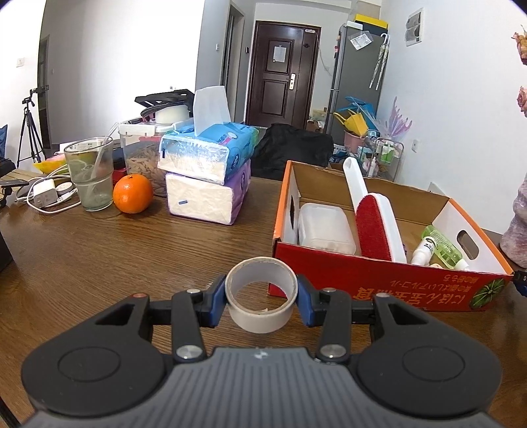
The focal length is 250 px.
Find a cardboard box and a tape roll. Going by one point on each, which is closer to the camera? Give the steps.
Cardboard box: pixel (430, 288), depth ≈ 21.2 cm
Tape roll: pixel (259, 269), depth ≈ 15.0 cm
Comparison: 15.0 < 21.2
Closer: tape roll
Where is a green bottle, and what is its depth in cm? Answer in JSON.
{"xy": [449, 254], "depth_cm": 30.3}
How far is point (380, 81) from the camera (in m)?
2.285
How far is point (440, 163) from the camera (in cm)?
115.1
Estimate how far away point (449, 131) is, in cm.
104.4
